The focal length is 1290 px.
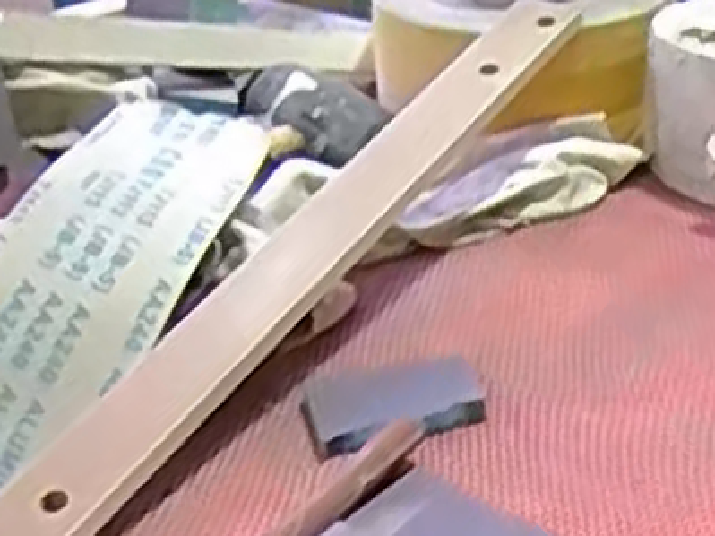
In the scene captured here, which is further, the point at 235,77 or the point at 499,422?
the point at 235,77

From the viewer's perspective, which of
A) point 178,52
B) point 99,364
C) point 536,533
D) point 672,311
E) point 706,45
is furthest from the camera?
point 178,52

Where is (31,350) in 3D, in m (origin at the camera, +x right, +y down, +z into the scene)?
(-0.180, 0.046, 0.711)

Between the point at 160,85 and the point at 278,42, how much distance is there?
0.103 meters

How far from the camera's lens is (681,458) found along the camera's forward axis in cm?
68.1

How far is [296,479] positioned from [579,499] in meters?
0.149

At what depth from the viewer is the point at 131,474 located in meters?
0.652

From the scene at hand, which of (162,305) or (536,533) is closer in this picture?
(536,533)

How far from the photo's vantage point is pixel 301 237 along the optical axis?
0.762m

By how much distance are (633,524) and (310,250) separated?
0.792ft

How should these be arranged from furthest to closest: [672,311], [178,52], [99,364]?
1. [178,52]
2. [672,311]
3. [99,364]

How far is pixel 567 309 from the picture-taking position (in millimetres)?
804

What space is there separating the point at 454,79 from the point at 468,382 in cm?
24.6

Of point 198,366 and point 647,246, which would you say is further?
point 647,246

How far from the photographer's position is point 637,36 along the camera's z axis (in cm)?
95.2

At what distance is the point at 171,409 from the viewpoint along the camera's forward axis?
67.4 centimetres

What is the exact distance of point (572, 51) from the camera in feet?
3.059

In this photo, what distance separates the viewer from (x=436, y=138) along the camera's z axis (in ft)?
2.687

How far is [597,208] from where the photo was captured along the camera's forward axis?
3.036 ft

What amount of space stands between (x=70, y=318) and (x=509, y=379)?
0.825ft

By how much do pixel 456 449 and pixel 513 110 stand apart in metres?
0.339

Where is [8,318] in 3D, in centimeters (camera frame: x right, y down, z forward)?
(-19.2, 2.8, 70.7)

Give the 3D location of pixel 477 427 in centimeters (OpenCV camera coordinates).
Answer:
(6.6, 8.8, 70.7)
